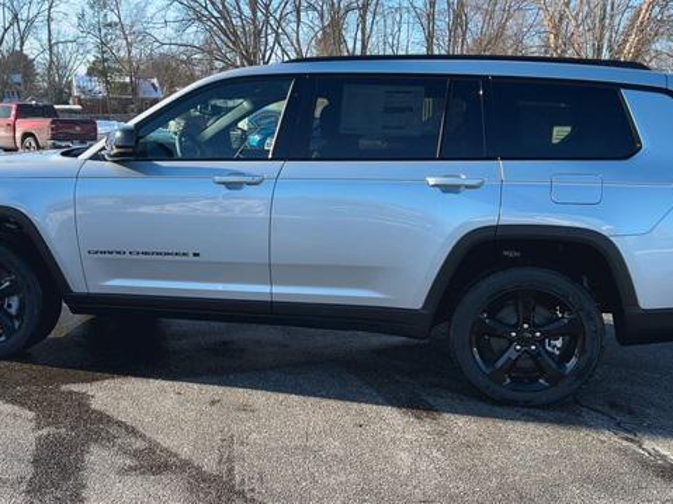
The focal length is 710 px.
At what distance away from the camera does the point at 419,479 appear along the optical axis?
3228mm

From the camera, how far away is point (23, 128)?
22127 mm

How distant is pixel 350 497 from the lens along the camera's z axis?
307 centimetres

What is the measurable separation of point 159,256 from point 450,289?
5.67 ft

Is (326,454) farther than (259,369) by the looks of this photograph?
No

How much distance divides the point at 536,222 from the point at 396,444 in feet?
4.48

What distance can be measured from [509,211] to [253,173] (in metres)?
1.43

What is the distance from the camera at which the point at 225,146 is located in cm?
419

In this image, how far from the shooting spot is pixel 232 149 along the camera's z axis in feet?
13.7

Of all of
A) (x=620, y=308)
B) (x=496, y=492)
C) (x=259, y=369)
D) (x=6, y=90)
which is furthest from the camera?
(x=6, y=90)

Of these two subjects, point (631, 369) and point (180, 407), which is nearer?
point (180, 407)

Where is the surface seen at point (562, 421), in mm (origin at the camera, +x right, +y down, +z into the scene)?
(1241, 932, 3875)

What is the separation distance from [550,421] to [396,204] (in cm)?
146

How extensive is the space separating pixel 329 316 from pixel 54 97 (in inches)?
2471

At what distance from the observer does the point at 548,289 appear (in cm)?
388

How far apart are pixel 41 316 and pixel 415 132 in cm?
265

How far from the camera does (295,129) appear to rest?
13.3 feet

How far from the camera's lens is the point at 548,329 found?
3.97m

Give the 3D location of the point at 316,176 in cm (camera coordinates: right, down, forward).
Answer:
(-11, -42, 394)

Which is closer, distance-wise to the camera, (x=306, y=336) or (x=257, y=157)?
(x=257, y=157)

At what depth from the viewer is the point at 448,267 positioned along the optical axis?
3.87 meters

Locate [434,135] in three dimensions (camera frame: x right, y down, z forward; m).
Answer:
(0.55, -0.65, 3.92)

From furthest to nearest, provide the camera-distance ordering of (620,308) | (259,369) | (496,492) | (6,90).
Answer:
(6,90), (259,369), (620,308), (496,492)
